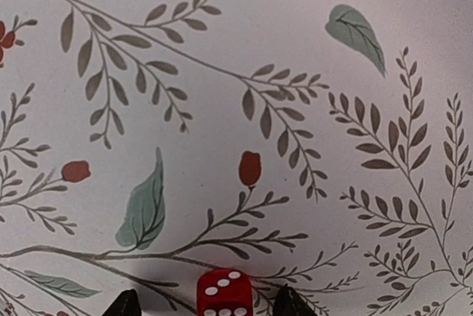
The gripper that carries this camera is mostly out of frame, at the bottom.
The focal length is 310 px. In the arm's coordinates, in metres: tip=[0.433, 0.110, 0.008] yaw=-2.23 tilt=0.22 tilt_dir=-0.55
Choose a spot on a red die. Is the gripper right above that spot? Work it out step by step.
Red die: pixel (224, 290)
Going straight down, the gripper lands at: (206, 303)
Error right in the image ≈ 0.005 m
Error up in the image ≈ 0.014 m
Image right, in the arm's axes = (cos(yaw), sin(yaw)) = (cos(-2.23), sin(-2.23)) = (-0.612, -0.790)
Image up, in the arm's axes = (-sin(yaw), cos(yaw)) = (0.790, -0.612)
Move = error right * image right + error up * image up = 0.005 * (-0.612, -0.790) + 0.014 * (0.790, -0.612) = (0.008, -0.013) m
Goal = tip + move = (0.433, 0.110) + (0.008, -0.013) = (0.441, 0.097) m
Length of the move = sqrt(0.008^2 + (-0.013)^2) = 0.015 m
Lined up (within 0.02 m)? 0.015 < 0.02, so yes
